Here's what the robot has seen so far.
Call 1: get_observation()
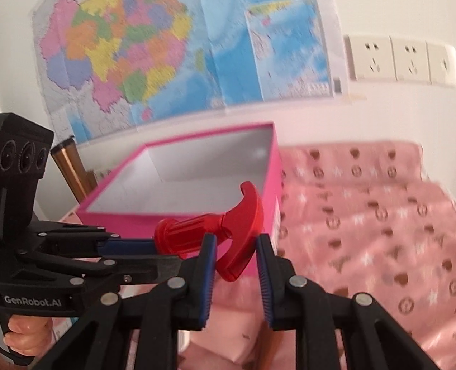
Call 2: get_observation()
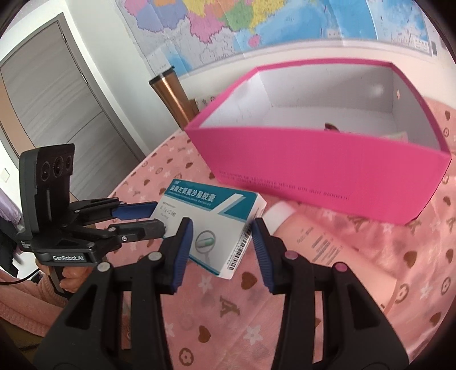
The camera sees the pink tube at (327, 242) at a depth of 12.6 centimetres.
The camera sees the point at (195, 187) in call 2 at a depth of 15.7 centimetres.
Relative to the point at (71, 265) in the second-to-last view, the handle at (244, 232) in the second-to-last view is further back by 3.7 centimetres.
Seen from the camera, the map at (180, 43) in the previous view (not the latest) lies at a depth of 36.9 centimetres.
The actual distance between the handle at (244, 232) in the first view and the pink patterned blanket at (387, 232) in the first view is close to 24.0 centimetres.
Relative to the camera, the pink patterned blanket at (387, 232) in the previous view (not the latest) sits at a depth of 23.6 centimetres.
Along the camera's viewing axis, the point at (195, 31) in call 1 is 34.9 centimetres out.
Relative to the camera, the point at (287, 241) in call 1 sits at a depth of 28.9 centimetres.
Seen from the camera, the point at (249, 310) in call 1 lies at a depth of 21.3 centimetres.
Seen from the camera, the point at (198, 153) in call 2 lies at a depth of 37.9 centimetres.
